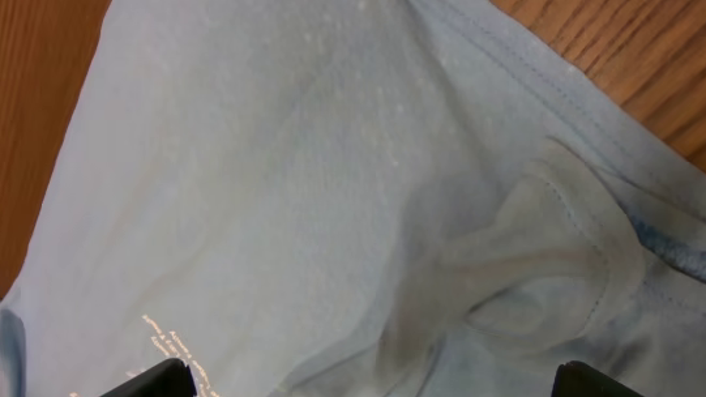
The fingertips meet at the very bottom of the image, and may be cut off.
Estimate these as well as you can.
(1) In this camera frame, is the grey garment seen at 304,145 above or below where the gripper is pointing, i.e. should it move up or down?
Solution: Up
(2) My fingers vs the grey garment seen at 304,145: how far apart, left to right? Use centimeters. A rough figure will do. Spell it out.
Solution: Three centimetres to the left
(3) How much farther forward along the tool axis is the grey garment seen at 304,145 than the fingertips? Use centimeters. A rough figure will do. Spell it out.
Solution: Thirteen centimetres
